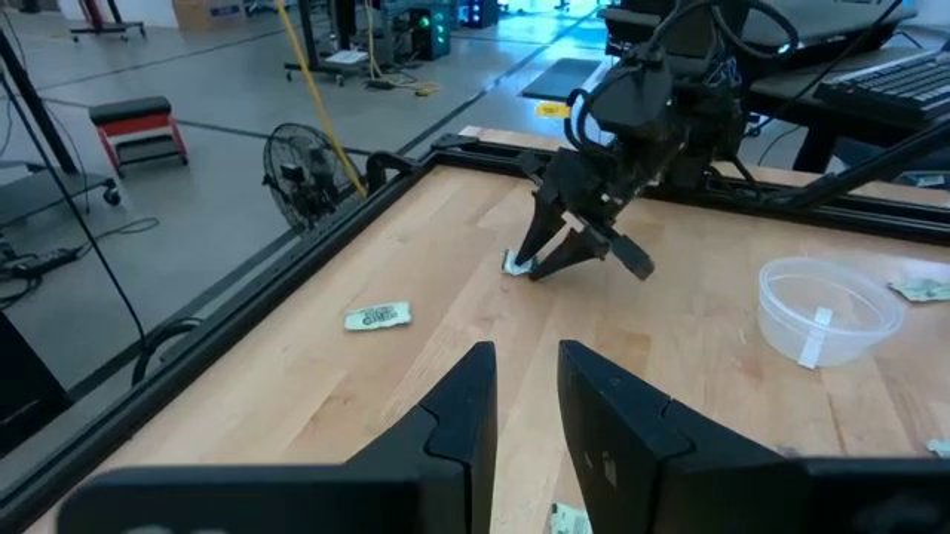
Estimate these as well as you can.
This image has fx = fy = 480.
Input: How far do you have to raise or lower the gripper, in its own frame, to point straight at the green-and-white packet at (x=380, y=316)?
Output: 5.5 in down
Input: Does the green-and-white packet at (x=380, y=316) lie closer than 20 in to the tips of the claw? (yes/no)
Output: yes
